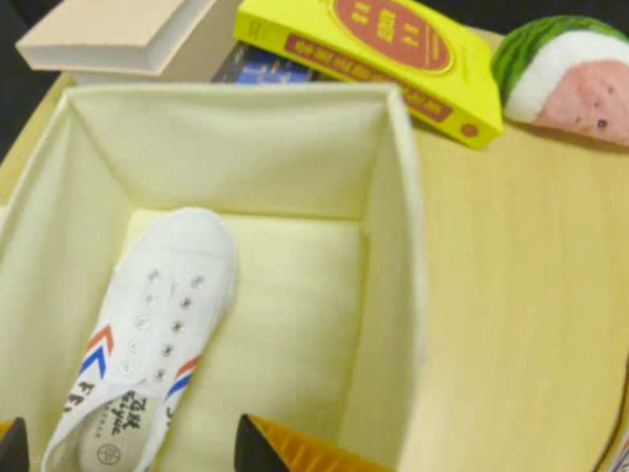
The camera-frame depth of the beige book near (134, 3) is 315 millimeters.
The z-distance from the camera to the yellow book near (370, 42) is 356 millimeters.
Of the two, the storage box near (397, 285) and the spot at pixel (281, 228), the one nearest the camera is the storage box near (397, 285).
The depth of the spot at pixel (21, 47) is 292 millimeters.
